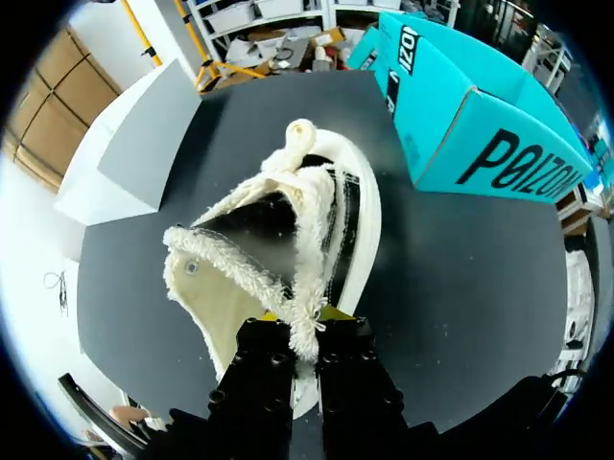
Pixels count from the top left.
1. How far into the scene is the point at (457, 263), counting from the camera? Measure in millimetres.
189
2. What is the depth value of the point at (157, 94)? Measure in millimetres.
223
3. distance from camera to the point at (396, 218)? Measure in millimetres.
218
